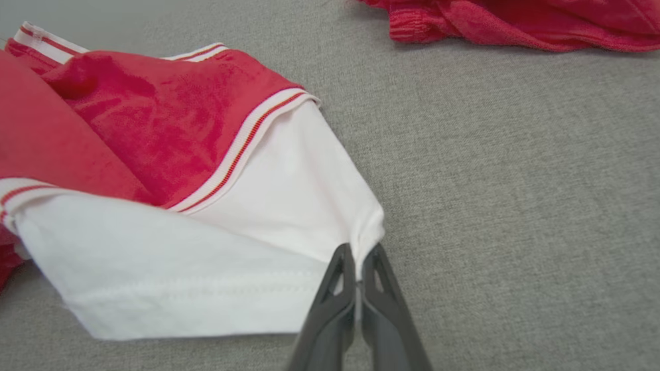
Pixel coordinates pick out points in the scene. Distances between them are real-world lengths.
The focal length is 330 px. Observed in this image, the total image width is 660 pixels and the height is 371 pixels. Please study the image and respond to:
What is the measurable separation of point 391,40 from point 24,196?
185mm

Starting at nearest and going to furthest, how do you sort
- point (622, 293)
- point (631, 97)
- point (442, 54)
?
point (622, 293) → point (631, 97) → point (442, 54)

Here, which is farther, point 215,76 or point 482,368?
point 215,76

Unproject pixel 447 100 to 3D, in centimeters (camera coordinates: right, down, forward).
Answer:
(5.7, -4.2, 16.2)

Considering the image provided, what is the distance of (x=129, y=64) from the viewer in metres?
0.19

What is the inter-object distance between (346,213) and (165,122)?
0.12 metres

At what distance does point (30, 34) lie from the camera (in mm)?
234

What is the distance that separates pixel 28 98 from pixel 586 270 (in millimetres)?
257

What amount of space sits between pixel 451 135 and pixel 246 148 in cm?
9.9

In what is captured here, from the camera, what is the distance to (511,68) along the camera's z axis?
0.16 metres

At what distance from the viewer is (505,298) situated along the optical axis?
11.0 cm

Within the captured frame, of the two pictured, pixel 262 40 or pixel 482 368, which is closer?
pixel 482 368

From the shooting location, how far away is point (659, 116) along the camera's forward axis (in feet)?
0.42

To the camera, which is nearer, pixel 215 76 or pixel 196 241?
pixel 196 241

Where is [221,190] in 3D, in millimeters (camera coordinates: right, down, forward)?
(-53, 3, 164)

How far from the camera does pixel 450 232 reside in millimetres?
126

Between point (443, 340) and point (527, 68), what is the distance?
0.452 feet

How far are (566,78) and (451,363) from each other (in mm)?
141

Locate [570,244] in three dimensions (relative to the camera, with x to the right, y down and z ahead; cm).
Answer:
(8.9, 2.1, 11.2)

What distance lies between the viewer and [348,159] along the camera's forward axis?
13.9cm

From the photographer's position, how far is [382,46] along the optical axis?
199 mm

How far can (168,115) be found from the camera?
17.9 cm

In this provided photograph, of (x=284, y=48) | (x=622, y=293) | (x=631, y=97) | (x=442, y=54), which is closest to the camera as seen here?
(x=622, y=293)
